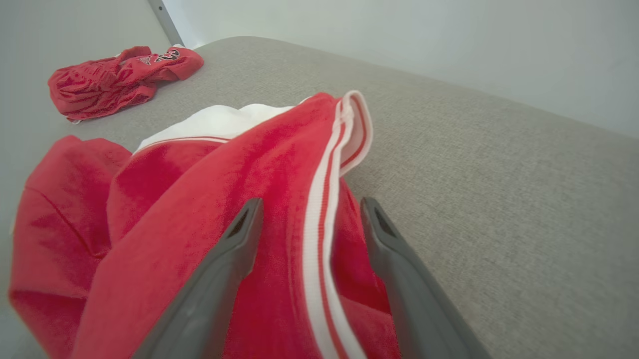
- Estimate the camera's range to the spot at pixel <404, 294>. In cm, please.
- 6.7 cm
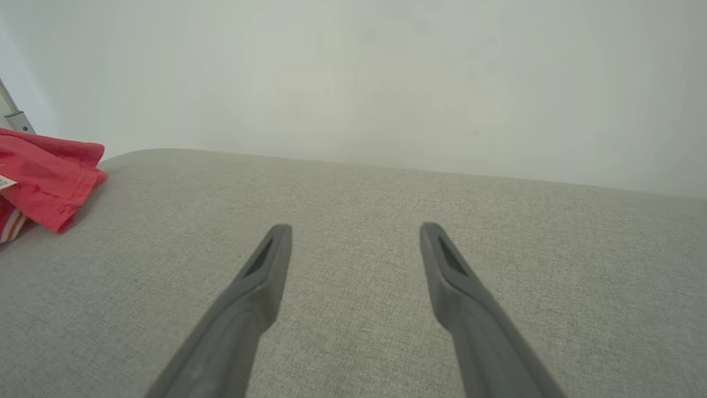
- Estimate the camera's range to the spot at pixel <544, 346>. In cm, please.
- 18.0 cm
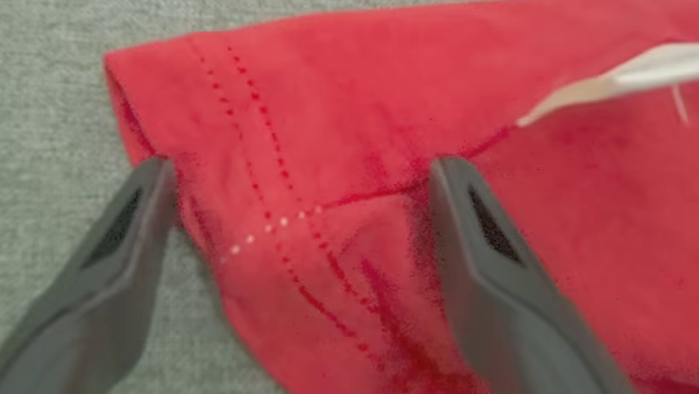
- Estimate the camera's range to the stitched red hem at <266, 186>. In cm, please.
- 10.0 cm
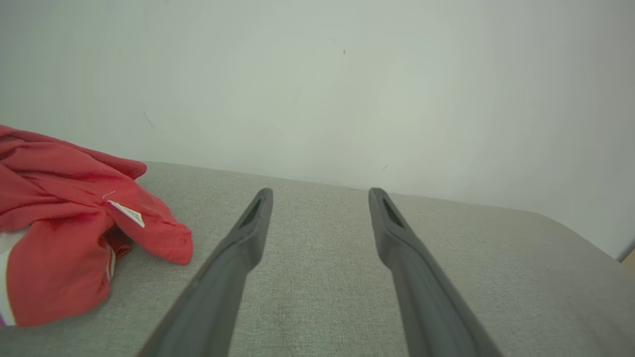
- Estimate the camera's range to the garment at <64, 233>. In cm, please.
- 15.8 cm
